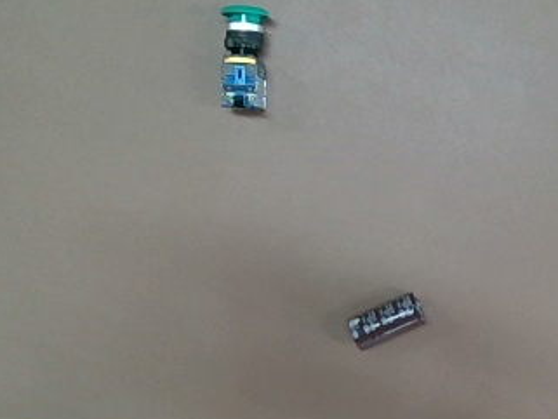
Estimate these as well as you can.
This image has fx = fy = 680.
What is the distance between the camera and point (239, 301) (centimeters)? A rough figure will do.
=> 60cm
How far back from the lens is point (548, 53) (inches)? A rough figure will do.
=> 21in
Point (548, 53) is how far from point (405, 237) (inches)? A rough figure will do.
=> 7in
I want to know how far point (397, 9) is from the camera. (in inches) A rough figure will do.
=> 22in
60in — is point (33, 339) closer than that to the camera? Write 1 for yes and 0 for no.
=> 1
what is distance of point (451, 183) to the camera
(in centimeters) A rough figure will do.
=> 56cm
